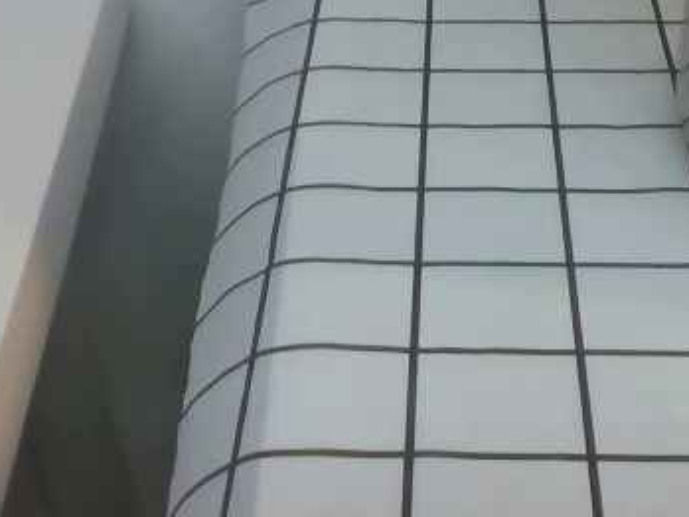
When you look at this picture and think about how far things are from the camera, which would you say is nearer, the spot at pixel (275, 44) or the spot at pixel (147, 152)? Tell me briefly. The spot at pixel (275, 44), I think.
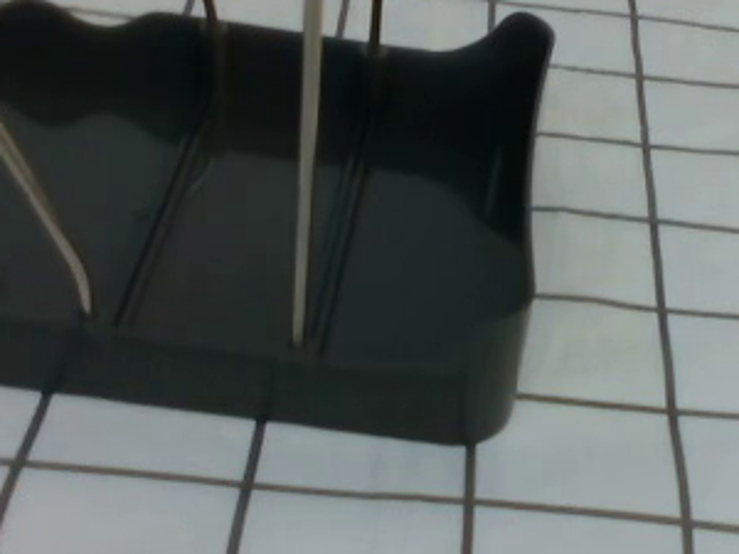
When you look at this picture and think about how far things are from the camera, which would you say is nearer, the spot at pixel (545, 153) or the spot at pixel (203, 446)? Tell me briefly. The spot at pixel (203, 446), I think.
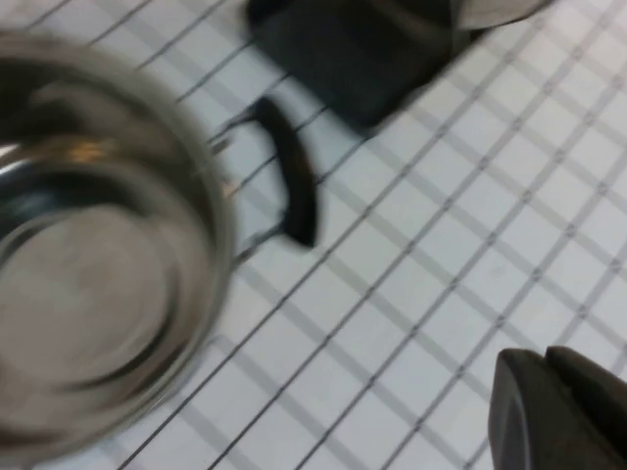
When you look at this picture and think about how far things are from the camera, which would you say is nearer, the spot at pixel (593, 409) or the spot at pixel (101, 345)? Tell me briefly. The spot at pixel (593, 409), I think.
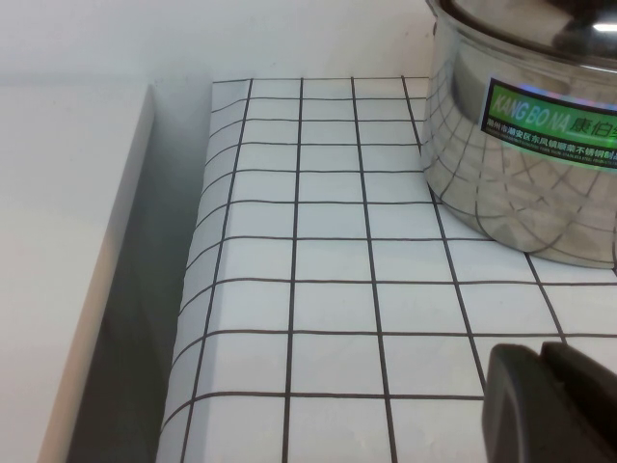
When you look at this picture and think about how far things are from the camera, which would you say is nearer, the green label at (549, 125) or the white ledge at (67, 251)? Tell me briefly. The green label, I think.
